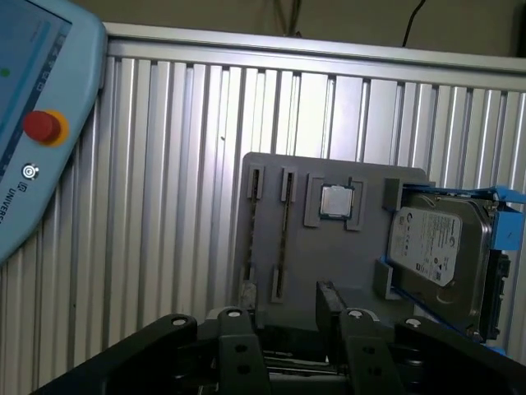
What's the depth of the slatted table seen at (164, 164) in this frame?

It's 14.3 in away.

Width across the small square silver chip, please.

Maybe 1.3 in.

Can you estimate how far the teach pendant seen at (33, 123) is from the blue bracket seen at (507, 230)?

Best guess: 16.0 in.

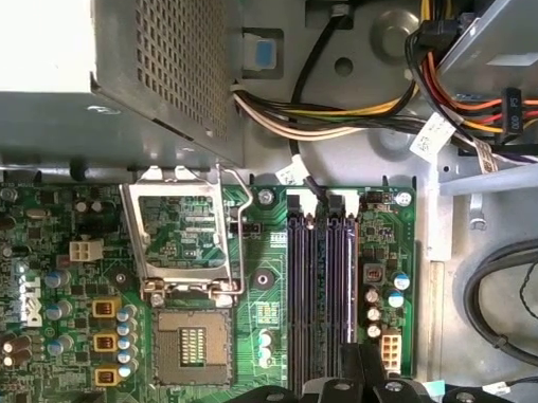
What's the depth of the square processor socket in this frame?

It's 8.8 in away.

Width across the square processor socket, please.

Maybe 1.6 in.

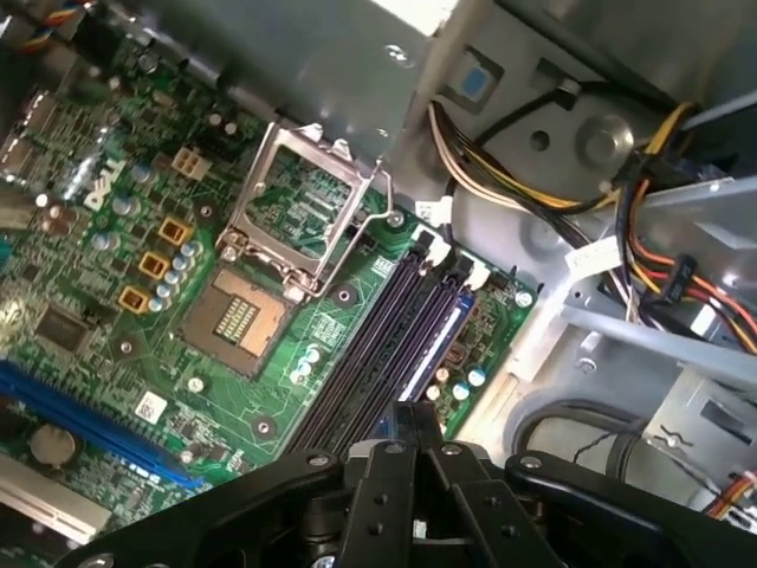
What's the depth of the ram in this frame?

It's 8.6 in away.

Width across the processor socket, please.

Maybe 1.6 in.

